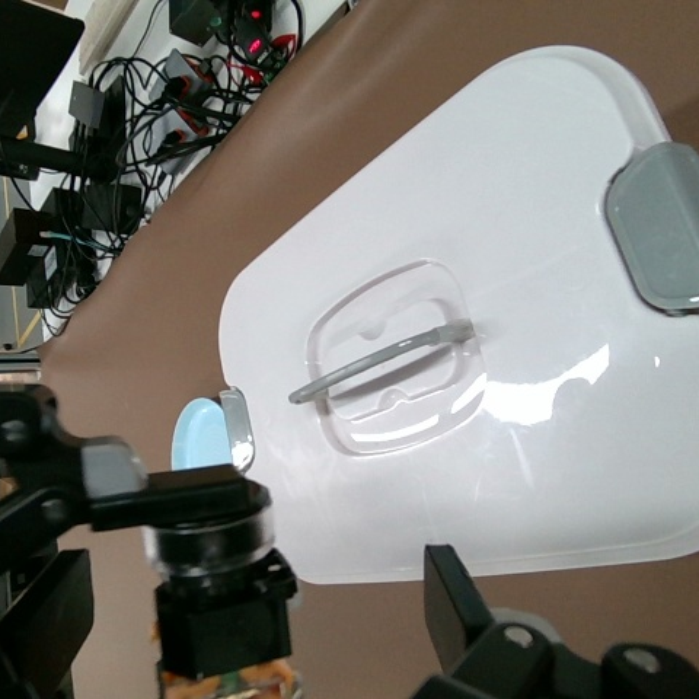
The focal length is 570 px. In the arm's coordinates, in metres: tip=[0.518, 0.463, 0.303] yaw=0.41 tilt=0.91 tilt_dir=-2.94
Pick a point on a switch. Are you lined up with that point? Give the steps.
Switch: pixel (217, 603)
Going straight down, the gripper lands at: (257, 557)
Offset right in the image ≈ 0.001 m
Offset up in the image ≈ -0.009 m
Image right, in the arm's axes = (cos(yaw), sin(yaw)) = (cos(0.41), sin(0.41)) = (0.917, 0.399)
Image up, in the arm's axes = (-sin(yaw), cos(yaw)) = (-0.399, 0.917)
Move = offset right · image right + offset up · image up = 0.001 · (0.917, 0.399) + (-0.009) · (-0.399, 0.917) = (0.005, -0.008) m
Target = tip + move = (0.518, 0.463) + (0.005, -0.008) = (0.523, 0.455) m
Length of the move = √(0.005² + (-0.008)²) = 0.009 m
Lined up (within 0.02 m)? 0.009 < 0.02, so yes
